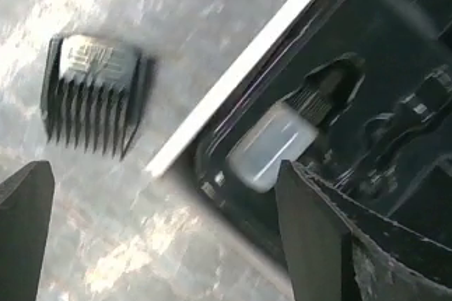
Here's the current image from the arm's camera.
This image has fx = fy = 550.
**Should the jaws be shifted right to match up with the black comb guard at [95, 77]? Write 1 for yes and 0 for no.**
0

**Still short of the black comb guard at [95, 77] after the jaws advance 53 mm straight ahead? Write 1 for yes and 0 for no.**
1

